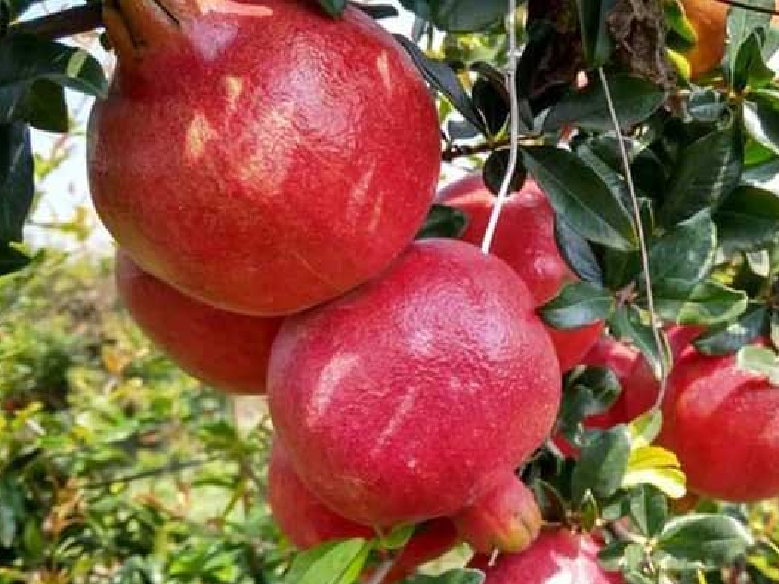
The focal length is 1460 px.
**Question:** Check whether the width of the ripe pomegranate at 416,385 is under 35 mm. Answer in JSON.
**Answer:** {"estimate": false}

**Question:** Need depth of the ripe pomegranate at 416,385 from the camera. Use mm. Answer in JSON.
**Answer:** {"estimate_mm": 421}

